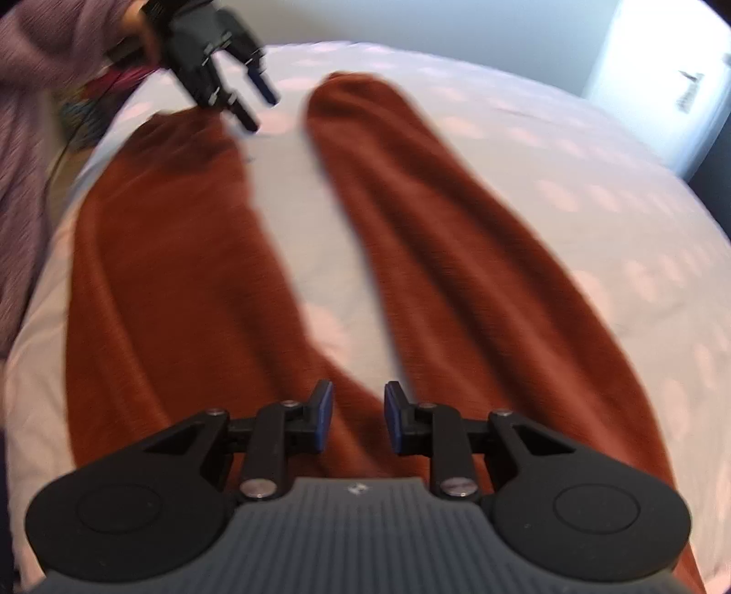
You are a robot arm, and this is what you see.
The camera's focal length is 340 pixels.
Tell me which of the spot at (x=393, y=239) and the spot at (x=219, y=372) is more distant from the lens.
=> the spot at (x=393, y=239)
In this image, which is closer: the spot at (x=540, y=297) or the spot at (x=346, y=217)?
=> the spot at (x=540, y=297)
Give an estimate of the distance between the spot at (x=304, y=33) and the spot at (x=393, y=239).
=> approx. 161.5 cm
